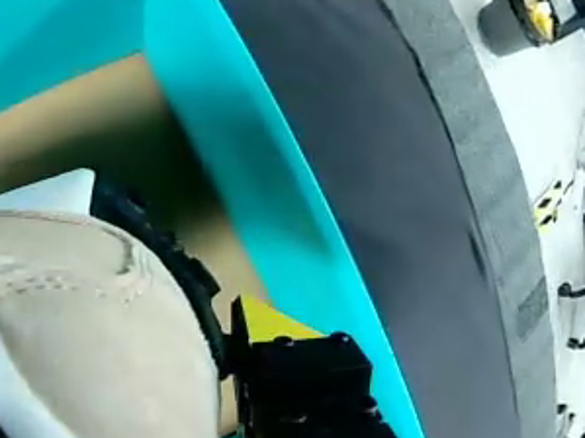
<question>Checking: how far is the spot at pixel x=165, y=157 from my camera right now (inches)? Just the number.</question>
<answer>10.0</answer>
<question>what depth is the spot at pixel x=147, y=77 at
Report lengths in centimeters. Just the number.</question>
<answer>24.5</answer>
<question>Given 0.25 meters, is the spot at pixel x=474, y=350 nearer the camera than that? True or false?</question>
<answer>false</answer>
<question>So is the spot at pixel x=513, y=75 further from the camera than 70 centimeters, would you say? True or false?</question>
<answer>true</answer>
